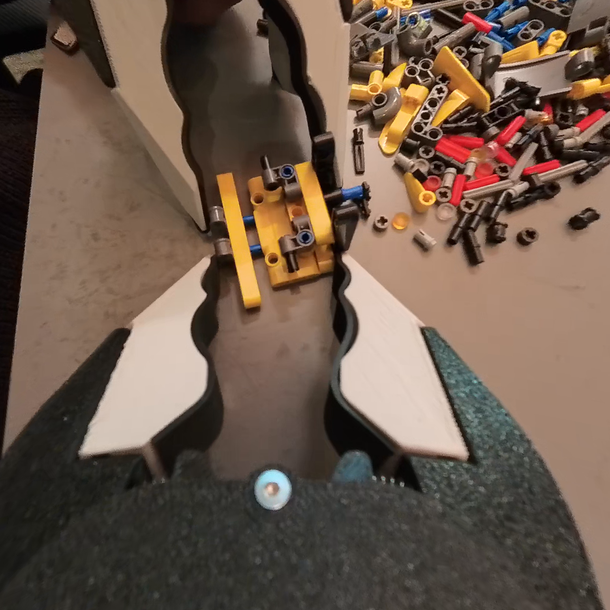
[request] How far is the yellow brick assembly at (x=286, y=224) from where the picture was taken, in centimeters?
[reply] around 15.0 cm
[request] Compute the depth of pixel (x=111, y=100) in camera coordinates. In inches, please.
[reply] around 6.8 in
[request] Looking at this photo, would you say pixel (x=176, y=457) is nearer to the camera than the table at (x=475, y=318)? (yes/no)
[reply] yes
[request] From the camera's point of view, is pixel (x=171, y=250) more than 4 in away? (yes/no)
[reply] yes
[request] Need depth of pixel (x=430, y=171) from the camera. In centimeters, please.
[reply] around 16.0 cm
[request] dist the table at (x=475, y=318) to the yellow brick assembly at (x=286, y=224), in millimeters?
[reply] around 96 mm
